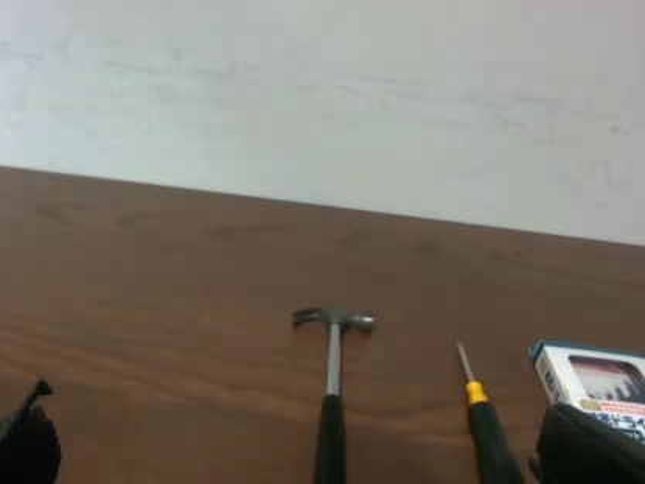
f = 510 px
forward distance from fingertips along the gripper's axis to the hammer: 0.283 m
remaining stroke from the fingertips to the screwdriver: 0.135 m
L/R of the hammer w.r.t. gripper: right
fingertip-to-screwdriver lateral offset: 0.117 m to the right
